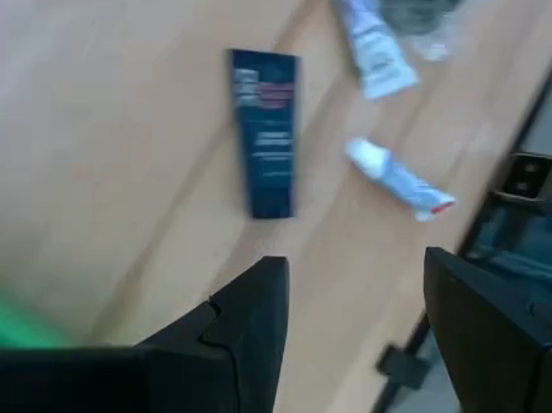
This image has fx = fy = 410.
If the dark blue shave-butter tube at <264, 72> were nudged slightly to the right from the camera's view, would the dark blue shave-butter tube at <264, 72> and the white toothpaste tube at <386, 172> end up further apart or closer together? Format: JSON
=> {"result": "closer together"}
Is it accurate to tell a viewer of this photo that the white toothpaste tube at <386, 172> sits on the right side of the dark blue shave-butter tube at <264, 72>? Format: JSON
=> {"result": "yes"}
